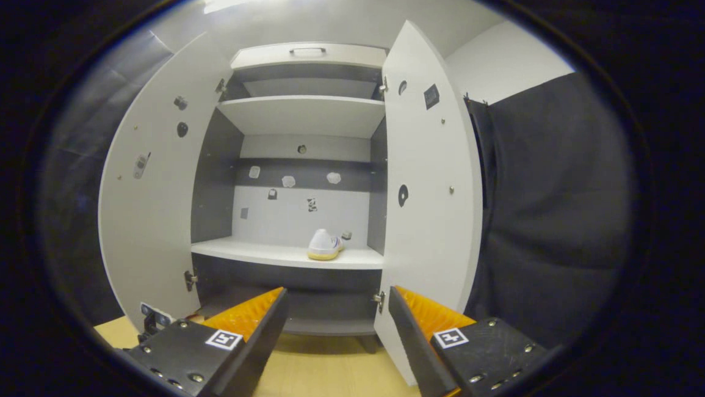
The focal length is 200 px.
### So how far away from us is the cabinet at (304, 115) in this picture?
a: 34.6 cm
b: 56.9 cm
b

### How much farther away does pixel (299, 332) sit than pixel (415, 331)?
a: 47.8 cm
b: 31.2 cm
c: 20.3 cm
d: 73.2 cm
b

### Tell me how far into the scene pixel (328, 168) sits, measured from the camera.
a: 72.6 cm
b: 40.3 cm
a

